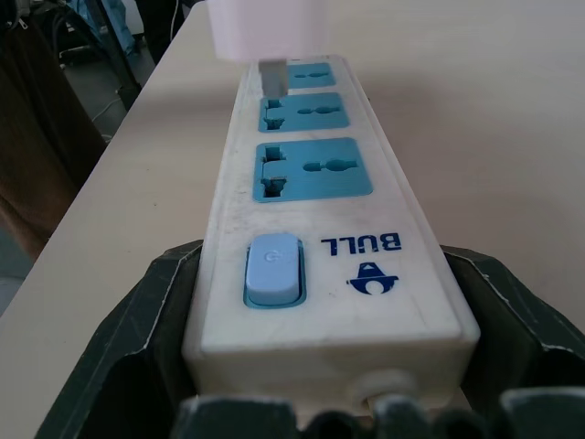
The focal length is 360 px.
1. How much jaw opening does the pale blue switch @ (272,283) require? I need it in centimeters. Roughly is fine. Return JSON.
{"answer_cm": 1}
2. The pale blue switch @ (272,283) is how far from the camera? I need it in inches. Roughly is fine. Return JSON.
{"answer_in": 3}
